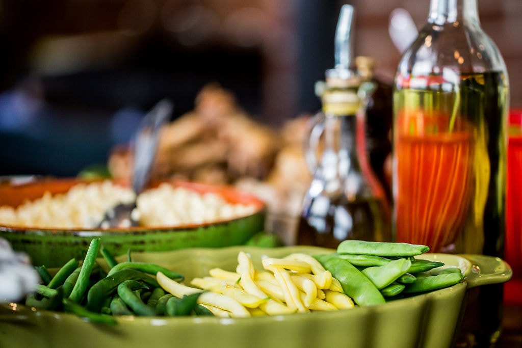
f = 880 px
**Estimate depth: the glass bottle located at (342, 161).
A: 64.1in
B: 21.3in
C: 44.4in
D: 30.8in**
D

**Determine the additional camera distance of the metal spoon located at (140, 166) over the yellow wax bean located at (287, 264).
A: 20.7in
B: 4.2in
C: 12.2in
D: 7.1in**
C

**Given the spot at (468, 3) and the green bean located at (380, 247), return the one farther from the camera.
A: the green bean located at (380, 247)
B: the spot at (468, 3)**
B

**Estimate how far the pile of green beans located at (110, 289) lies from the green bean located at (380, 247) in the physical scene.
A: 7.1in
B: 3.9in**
A

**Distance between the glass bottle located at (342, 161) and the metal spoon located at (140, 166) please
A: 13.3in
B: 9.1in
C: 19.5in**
B

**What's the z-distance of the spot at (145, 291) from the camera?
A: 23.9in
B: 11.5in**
A

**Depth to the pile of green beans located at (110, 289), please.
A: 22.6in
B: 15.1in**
A

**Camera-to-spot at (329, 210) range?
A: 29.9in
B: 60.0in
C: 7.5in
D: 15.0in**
A

